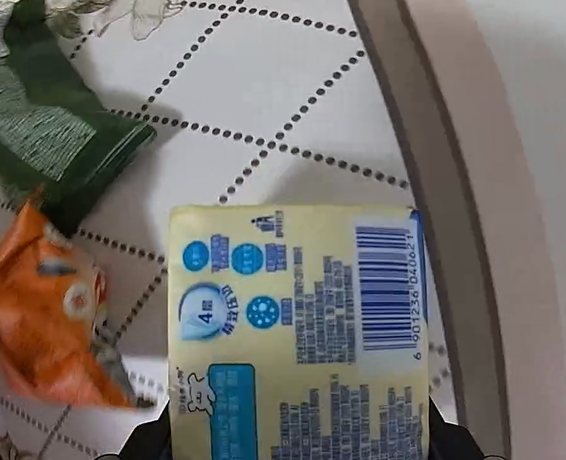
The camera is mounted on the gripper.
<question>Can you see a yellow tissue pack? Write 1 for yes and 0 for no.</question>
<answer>1</answer>
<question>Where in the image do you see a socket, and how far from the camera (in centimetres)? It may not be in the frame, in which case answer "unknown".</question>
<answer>unknown</answer>
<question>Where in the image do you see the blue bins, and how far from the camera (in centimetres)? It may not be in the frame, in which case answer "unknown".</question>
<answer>unknown</answer>
